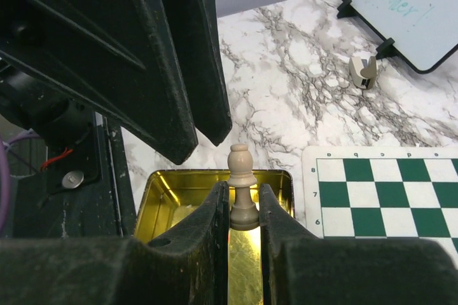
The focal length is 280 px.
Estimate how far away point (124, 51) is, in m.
0.095
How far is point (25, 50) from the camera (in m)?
0.097
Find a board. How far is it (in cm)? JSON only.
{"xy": [440, 195], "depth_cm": 34.9}
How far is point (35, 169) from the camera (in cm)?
40.3
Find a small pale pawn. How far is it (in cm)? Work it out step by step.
Location: (243, 213)
Endpoints: (240, 143), (244, 230)
Span in pixels = √((244 − 240)² + (230 − 143)²) = 87 px
Actual span ≈ 4.3 cm
Distance = focal length × actual span / span in pixels = 280 × 4.3 / 87 = 13.8 cm
